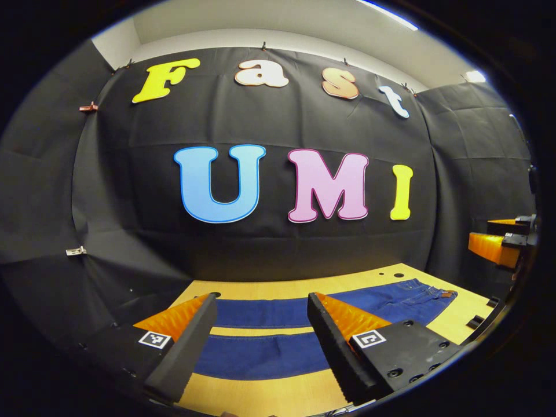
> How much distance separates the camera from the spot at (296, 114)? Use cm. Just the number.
61.7
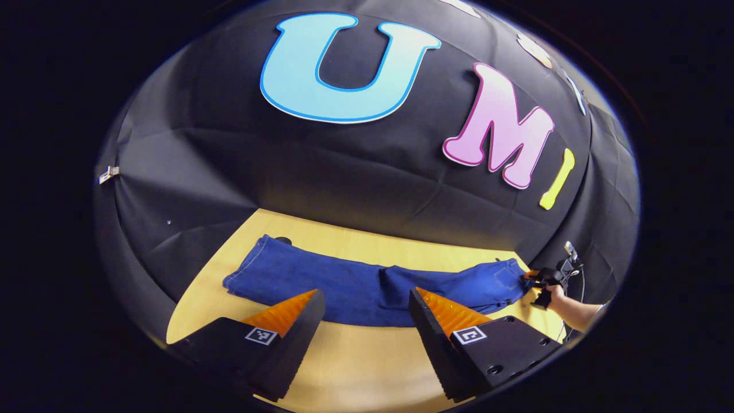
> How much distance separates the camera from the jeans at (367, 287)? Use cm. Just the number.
38.8
